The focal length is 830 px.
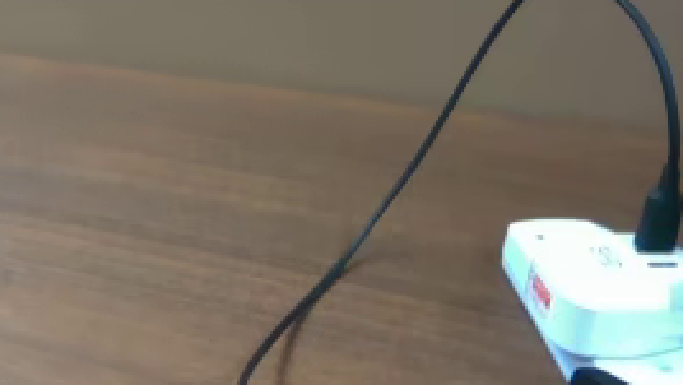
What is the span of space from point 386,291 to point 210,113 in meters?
0.229

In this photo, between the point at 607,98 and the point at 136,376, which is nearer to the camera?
the point at 136,376

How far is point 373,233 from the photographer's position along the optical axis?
0.479 m

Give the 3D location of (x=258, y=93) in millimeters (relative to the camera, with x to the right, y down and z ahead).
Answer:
(-64, -76, 636)

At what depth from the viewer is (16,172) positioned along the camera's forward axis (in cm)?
50.5

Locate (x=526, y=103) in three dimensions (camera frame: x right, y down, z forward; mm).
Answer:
(127, -65, 625)

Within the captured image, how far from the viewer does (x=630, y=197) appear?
1.757 feet

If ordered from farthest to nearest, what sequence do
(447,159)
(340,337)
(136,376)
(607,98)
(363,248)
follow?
(607,98), (447,159), (363,248), (340,337), (136,376)

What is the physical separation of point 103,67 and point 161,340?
1.122 feet

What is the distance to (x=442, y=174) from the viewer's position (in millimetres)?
544

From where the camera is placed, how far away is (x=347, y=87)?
64.2 centimetres

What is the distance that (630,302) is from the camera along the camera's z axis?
1.166ft

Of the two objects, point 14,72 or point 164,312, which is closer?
point 164,312

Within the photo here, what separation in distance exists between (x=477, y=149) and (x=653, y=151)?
11.2 centimetres

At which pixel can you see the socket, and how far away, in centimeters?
[628,294], 35.7 centimeters

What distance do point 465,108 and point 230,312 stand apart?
0.954 feet

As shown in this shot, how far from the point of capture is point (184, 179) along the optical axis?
1.693 ft

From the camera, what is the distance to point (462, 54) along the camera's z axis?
2.011ft
